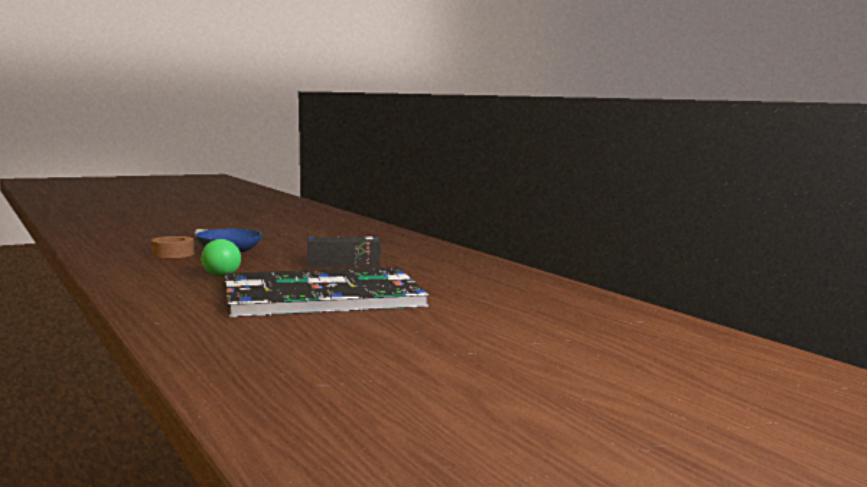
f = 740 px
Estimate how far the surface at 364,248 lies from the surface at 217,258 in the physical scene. 178 mm
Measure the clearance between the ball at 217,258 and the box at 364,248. 84 mm
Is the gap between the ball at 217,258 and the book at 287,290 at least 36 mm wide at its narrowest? no
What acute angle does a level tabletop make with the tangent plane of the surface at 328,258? 90°
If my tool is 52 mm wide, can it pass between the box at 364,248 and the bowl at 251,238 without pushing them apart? yes
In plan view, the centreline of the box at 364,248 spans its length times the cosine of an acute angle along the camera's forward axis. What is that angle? 82°
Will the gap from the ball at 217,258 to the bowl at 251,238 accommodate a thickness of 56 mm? yes
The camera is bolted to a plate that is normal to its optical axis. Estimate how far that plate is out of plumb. 10°
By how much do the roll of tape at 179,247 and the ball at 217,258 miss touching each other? 104 mm
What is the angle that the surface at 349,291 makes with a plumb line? 89°
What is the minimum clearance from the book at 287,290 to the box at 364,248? 57 mm
